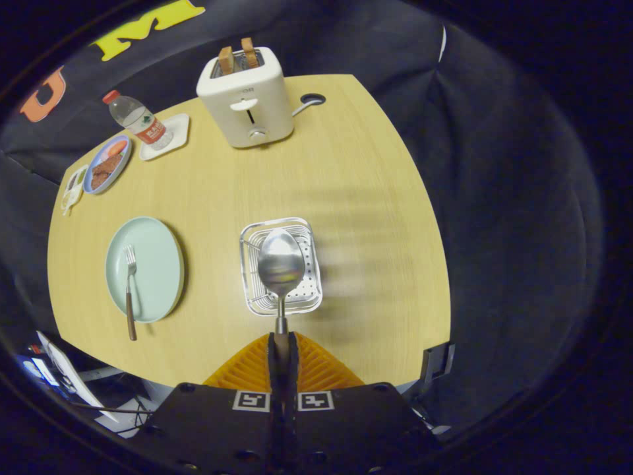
(1) Camera distance of the pale green plate located at x=155, y=253, in centimetres? Leave out the unit.
Solution: 28.7
(2) For my depth test, please say which of the fork located at x=129, y=290 and the white toaster located at x=248, y=99 is the farther object.
Solution: fork
(3) What's the camera depth reading for the wooden table located at x=360, y=198, in centimetres? Leave out the unit.
Solution: 32.1
(4) Say the depth of point x=290, y=180. Report lengths in centimetres. Leave out the unit.
Solution: 32.6
